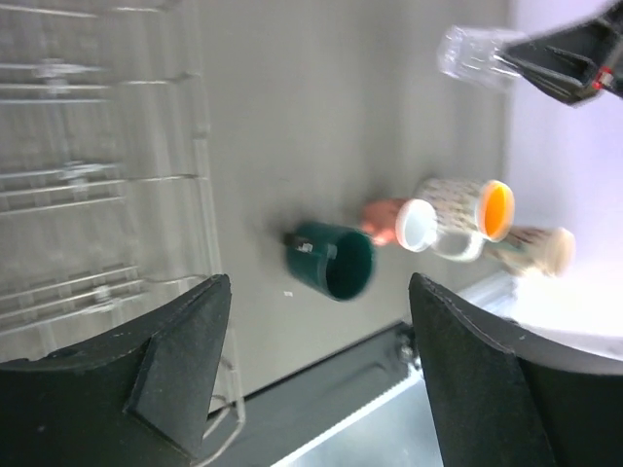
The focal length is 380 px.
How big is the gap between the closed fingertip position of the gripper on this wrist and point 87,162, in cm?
30.1

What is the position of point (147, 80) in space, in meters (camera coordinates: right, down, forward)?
(-0.164, -0.149, 0.365)

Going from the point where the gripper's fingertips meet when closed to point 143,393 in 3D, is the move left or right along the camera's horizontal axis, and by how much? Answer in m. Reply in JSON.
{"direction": "left", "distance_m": 0.037}

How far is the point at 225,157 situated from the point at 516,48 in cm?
32.1

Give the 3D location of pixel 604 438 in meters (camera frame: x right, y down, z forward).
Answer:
(0.039, 0.027, 0.051)

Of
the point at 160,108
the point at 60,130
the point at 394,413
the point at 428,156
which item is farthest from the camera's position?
the point at 394,413

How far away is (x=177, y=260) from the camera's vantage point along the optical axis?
1.350 ft

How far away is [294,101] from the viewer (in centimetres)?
46.7

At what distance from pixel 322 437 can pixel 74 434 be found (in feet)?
1.969

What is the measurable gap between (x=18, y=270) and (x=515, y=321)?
0.969 meters

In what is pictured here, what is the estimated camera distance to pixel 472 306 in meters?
0.106

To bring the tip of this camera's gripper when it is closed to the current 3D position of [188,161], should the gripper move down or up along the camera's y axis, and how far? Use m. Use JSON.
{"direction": "up", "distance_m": 0.097}

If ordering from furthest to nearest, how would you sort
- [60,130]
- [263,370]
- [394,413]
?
[394,413], [263,370], [60,130]

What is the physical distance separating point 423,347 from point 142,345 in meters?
0.088

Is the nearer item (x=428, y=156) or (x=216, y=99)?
(x=216, y=99)

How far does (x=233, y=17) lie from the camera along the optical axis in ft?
1.330

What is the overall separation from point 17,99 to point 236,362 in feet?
1.151

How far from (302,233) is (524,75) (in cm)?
29.8

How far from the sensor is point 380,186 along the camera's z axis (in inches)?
22.84

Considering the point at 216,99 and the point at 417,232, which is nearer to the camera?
the point at 216,99

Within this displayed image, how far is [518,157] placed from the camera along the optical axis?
81.7cm

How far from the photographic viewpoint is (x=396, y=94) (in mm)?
570

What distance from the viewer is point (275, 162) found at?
0.465 meters

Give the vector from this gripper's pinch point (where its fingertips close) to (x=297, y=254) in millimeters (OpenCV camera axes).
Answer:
(-24, 5, 315)

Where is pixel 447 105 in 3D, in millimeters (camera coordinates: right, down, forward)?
(224, -220, 647)

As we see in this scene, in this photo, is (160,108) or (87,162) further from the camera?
(160,108)

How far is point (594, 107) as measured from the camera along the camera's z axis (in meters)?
0.691
